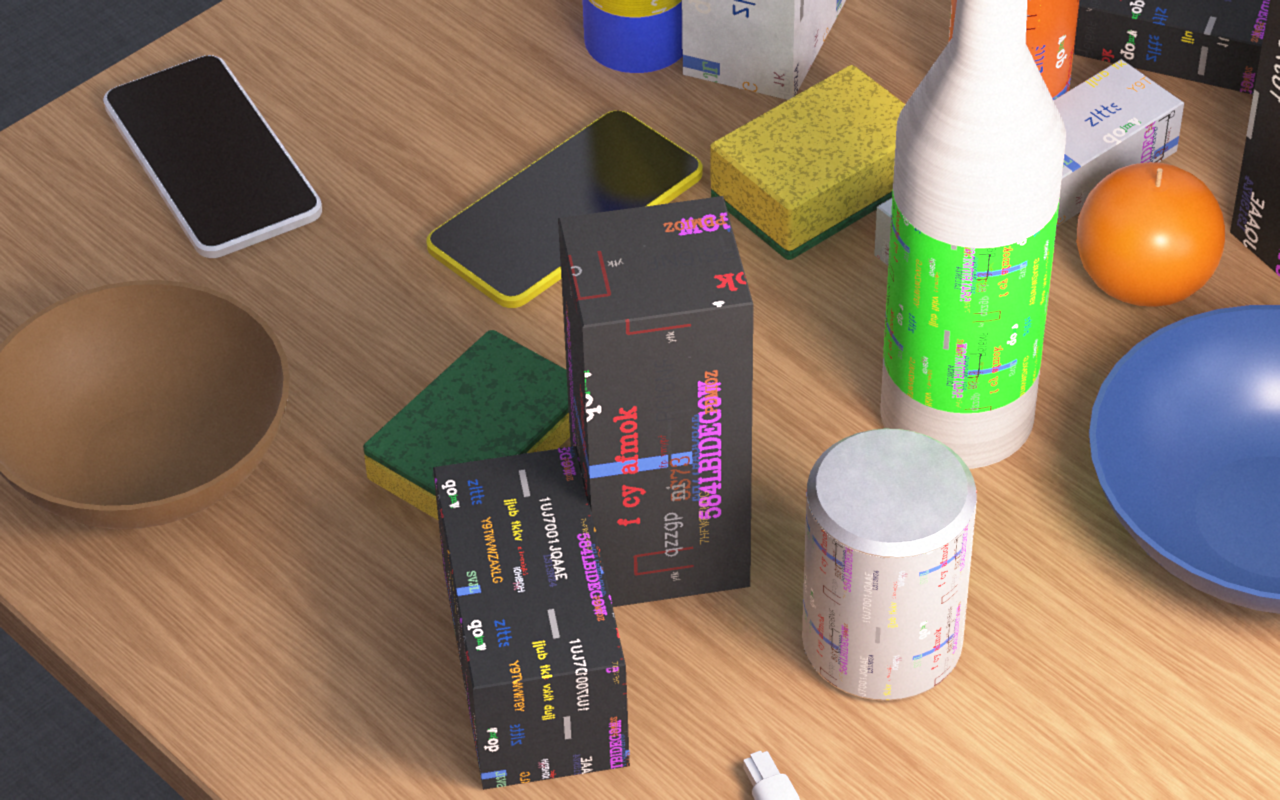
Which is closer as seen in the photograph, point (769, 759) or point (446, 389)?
point (769, 759)

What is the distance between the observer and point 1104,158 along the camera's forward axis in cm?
156.3

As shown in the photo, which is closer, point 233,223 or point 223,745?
point 223,745

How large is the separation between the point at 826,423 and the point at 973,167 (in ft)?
0.674

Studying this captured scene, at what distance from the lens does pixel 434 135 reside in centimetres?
163.1

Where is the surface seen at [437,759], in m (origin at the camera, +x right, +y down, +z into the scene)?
(-0.091, 0.161, 1.347)

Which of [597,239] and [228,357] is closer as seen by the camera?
[597,239]

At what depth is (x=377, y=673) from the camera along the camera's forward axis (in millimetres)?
1381

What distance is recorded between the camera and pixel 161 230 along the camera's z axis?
1584mm

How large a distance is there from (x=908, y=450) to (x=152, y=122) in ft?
1.713

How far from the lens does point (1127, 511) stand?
1.402m

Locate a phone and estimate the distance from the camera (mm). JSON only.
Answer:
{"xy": [551, 187], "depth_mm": 1589}

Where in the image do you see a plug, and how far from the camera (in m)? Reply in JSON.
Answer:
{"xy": [768, 779], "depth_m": 1.320}

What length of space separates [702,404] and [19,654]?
1278mm

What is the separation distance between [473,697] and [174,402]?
0.291 meters

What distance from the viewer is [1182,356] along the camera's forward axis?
57.28 inches

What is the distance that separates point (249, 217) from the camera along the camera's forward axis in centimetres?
157.8

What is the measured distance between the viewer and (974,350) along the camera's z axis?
139.8cm

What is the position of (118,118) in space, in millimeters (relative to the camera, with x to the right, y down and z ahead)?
(-284, -153, 1633)
